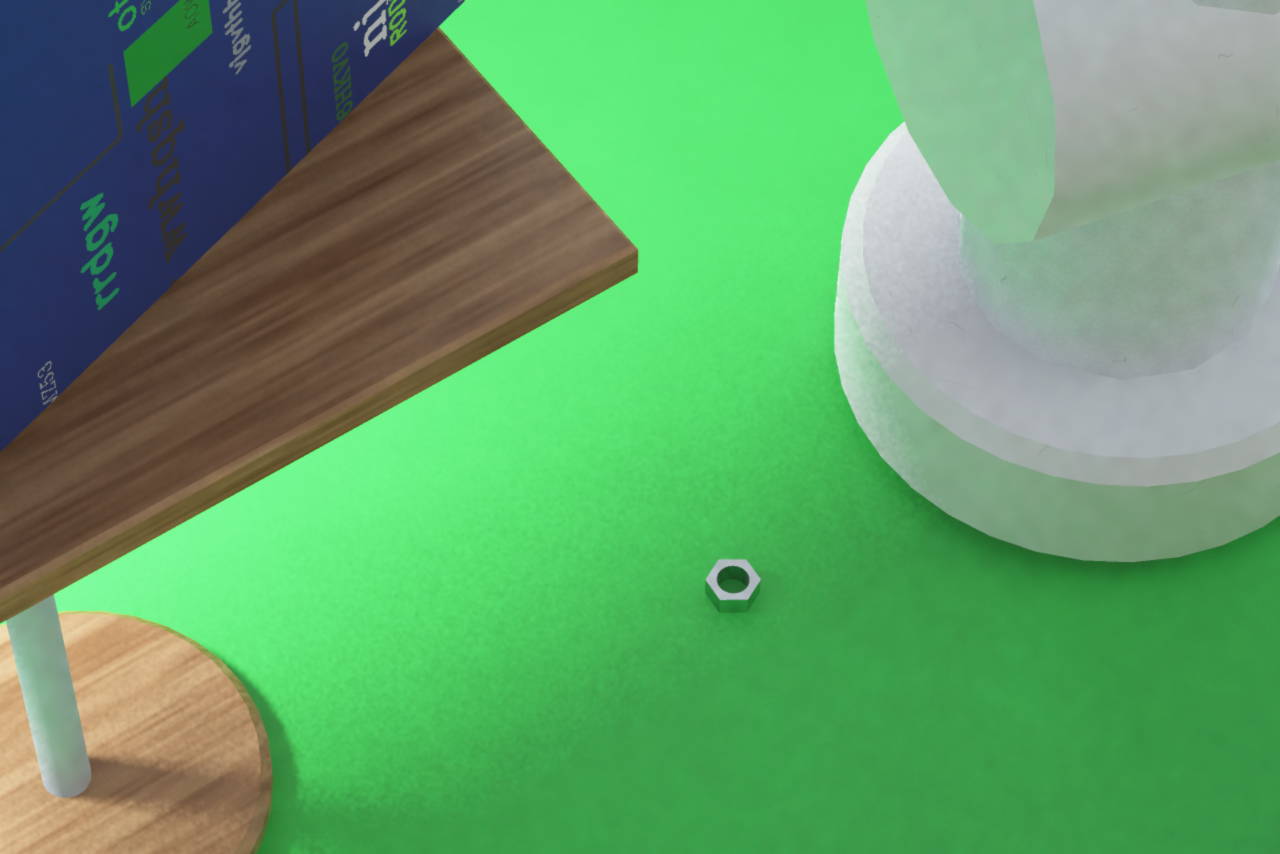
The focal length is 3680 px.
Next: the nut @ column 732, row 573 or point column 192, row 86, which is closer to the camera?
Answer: point column 192, row 86
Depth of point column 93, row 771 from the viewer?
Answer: 70.7 cm
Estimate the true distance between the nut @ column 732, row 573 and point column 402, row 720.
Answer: 7.4 cm
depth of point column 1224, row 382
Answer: 73.2 cm
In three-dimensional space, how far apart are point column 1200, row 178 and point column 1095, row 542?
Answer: 9.9 cm
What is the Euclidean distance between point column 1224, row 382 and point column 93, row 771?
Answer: 23.5 cm
